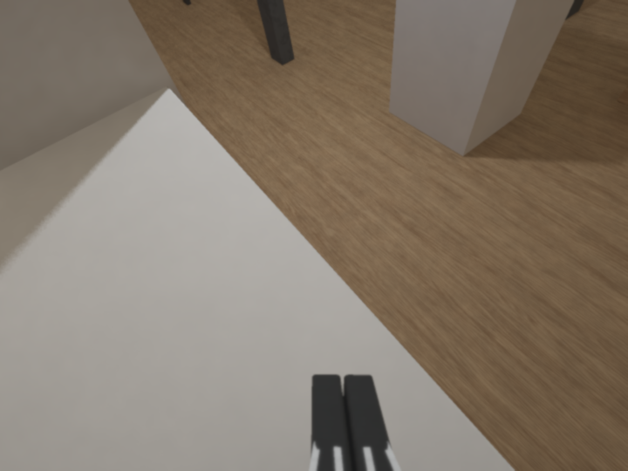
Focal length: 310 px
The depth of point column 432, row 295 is 96 centimetres.
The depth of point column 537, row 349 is 84 centimetres.
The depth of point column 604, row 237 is 98 centimetres.
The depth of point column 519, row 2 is 81 centimetres.
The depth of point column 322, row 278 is 25 centimetres.
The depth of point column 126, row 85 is 42 centimetres.
